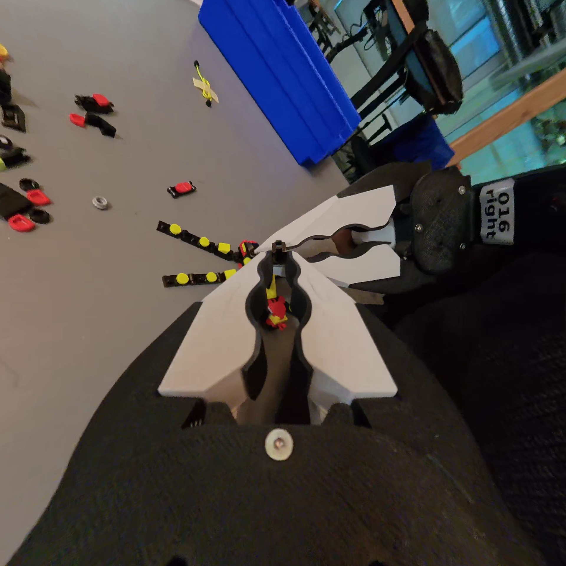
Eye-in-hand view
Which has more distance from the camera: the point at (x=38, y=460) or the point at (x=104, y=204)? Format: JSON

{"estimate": "point at (x=104, y=204)"}

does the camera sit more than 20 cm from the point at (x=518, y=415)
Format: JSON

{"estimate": false}

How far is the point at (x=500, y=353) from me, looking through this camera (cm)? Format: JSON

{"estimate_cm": 15.7}

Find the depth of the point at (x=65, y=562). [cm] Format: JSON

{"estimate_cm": 3.6}

